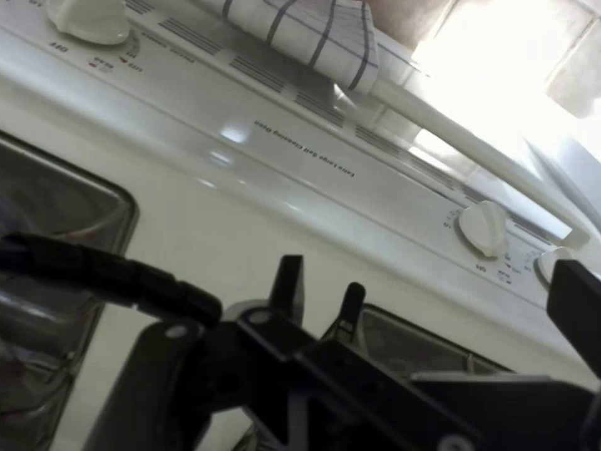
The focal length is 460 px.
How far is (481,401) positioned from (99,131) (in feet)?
0.93

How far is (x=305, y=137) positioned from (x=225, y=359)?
0.937ft

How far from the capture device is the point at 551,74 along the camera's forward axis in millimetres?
1089

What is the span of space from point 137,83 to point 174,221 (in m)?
0.10

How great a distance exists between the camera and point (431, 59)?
43.47 inches

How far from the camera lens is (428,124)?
41.4 centimetres

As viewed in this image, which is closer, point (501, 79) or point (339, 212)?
point (339, 212)

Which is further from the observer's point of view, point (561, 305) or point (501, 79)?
point (501, 79)

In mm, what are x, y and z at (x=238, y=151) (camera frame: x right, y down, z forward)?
(-43, -52, 327)

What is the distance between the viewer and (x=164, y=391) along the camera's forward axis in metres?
0.09

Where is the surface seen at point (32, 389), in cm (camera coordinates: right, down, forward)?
(-23.8, 14.7, 43.3)

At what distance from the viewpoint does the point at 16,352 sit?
1.335 ft

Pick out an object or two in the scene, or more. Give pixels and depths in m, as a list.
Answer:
- handle (468, 147): 0.425 m
- towel (312, 37): 0.389 m

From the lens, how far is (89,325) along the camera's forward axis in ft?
1.29

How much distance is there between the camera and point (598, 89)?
3.588 feet

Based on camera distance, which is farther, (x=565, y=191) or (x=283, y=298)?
(x=565, y=191)

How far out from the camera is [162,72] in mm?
345
